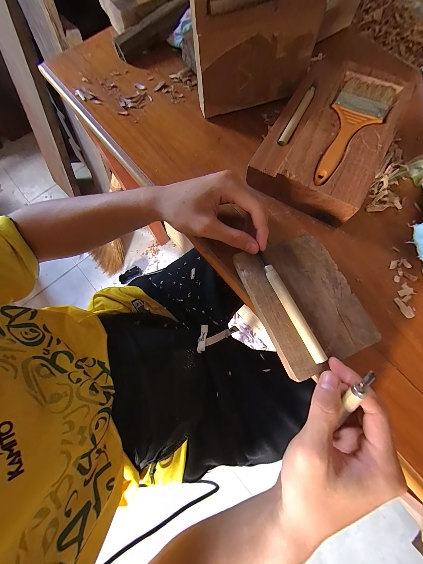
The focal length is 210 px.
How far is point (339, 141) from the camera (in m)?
0.265
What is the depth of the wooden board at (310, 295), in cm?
22.0
